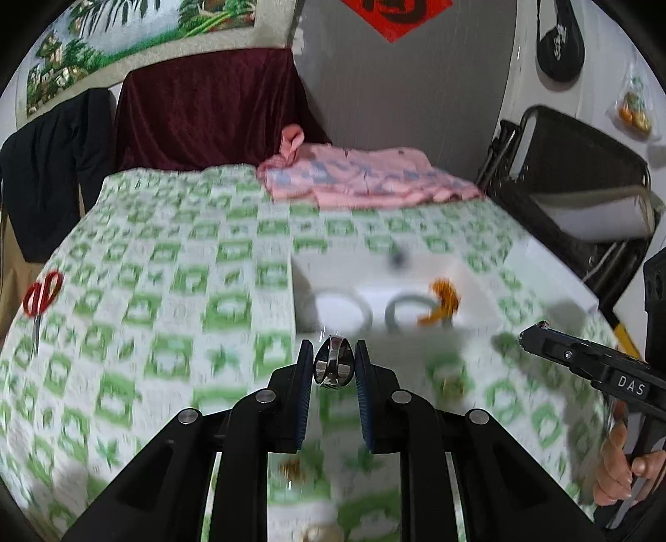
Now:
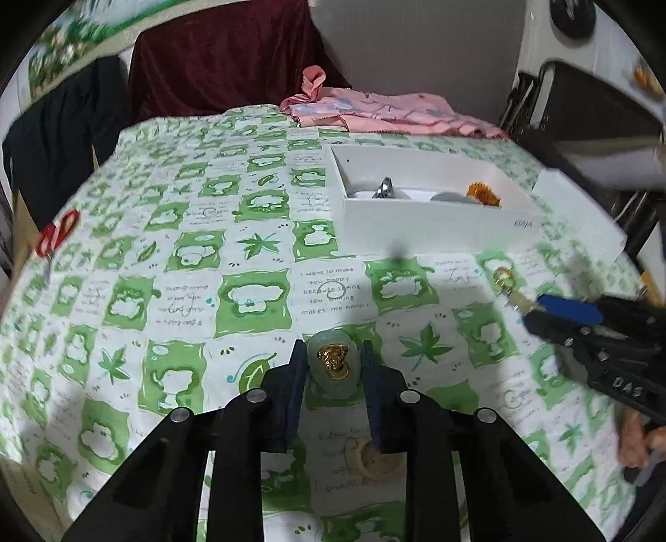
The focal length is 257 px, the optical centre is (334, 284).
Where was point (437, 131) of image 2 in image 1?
[411, 201]
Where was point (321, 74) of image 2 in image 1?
[300, 133]
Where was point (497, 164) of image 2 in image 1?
[468, 239]
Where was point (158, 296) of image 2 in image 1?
[140, 399]
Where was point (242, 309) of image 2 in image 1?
hidden
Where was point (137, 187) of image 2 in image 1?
[115, 260]
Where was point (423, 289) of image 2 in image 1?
hidden
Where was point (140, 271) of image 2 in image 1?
[122, 371]
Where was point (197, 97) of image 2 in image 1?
[178, 150]
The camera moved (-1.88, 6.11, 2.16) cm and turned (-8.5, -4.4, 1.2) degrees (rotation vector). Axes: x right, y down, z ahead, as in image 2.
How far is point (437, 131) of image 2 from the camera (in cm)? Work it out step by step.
In image 1: (411, 201)
Lens distortion: too large to triangulate
Depth: about 38.2 cm
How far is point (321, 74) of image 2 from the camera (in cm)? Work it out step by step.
In image 1: (300, 133)
Lens distortion: too large to triangulate
Depth: about 42.2 cm
